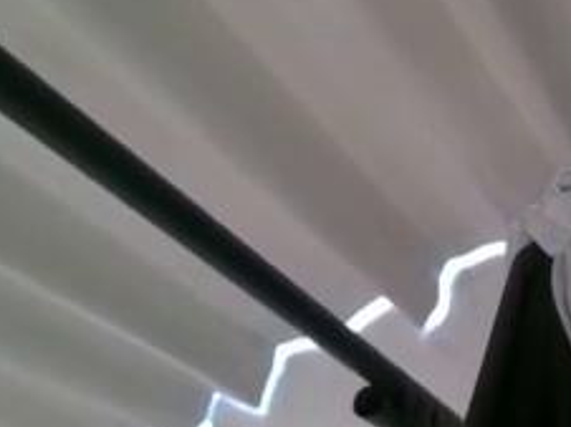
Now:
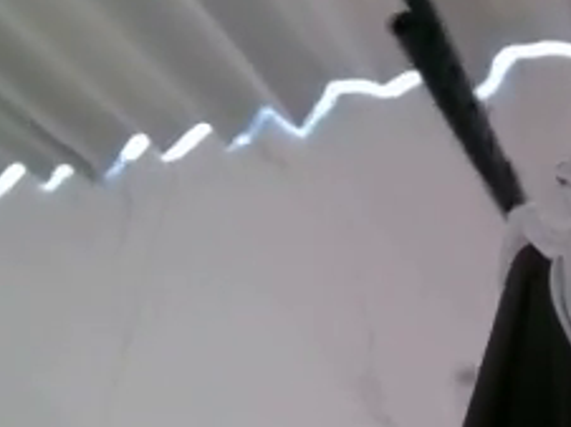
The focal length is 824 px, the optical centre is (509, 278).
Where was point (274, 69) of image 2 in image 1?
[215, 360]
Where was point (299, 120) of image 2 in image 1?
[254, 399]
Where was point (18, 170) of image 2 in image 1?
out of view
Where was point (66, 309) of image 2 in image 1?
out of view
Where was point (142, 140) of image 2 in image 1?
out of view
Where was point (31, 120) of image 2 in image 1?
out of view
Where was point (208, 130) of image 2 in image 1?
out of view
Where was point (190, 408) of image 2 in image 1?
out of view
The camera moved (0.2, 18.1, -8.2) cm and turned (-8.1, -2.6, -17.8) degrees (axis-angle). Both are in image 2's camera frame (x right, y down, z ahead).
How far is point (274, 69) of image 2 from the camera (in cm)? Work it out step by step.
Same point in image 1: (215, 360)
Lens distortion: small
Without the rotation = (215, 360) rotated by (8.1, 2.6, 17.8) degrees = (262, 158)
Parallax in y = 158 - 69 = 89 px
Pixels from centre = 158 - 278 = -120 px
Depth = (focal length * move down - pixels from centre * move ahead) / parallax = (824 * 18.1 - (-120) * (-8.2)) / 89 = (14914.4 - 984) / 89 = 13930.4 / 89 = 156.5 cm
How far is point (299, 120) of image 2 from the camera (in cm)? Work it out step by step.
Same point in image 1: (254, 399)
Lens distortion: small
Without the rotation = (254, 399) rotated by (8.1, 2.6, 17.8) degrees = (288, 206)
Parallax in y = 206 - 120 = 86 px
Pixels from centre = 206 - 278 = -72 px
Depth = (focal length * move down - pixels from centre * move ahead) / parallax = (824 * 18.1 - (-72) * (-8.2)) / 86 = (14914.4 - 590.4) / 86 = 14324 / 86 = 166.6 cm
